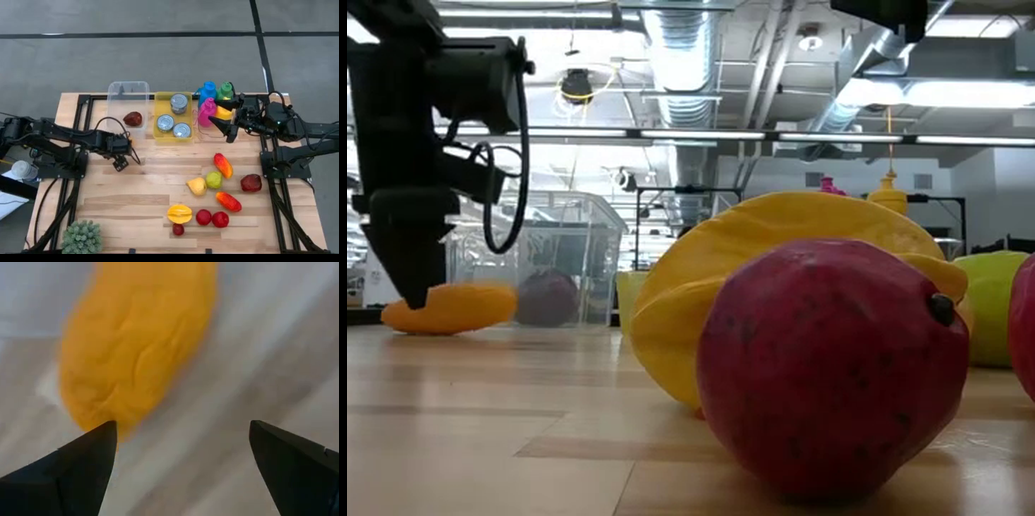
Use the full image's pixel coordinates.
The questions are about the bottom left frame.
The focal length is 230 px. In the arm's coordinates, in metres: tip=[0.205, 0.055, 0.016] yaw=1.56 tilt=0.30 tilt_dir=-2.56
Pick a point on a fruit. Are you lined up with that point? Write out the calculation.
Fruit: pixel (136, 340)
Going straight down, the gripper lands at: (190, 416)
Gap right in the picture ~ -0.024 m
Gap up in the picture ~ 0.044 m
Picture right, in the arm's axes = (cos(yaw), sin(yaw)) = (cos(1.56), sin(1.56)) = (0.011, 1.000)
Picture up, in the arm's axes = (-sin(yaw), cos(yaw)) = (-1.000, 0.011)
Move = gap right * picture right + gap up * picture up = -0.024 * (0.011, 1.000) + 0.044 * (-1.000, 0.011) = (-0.044, -0.024) m
Target = tip + move = (0.205, 0.055) + (-0.044, -0.024) = (0.161, 0.031) m
Distance to move = sqrt((-0.044)**2 + (-0.024)**2) = 0.050 m
Lined up (within 0.02 m)? 0.050 >= 0.02, so no
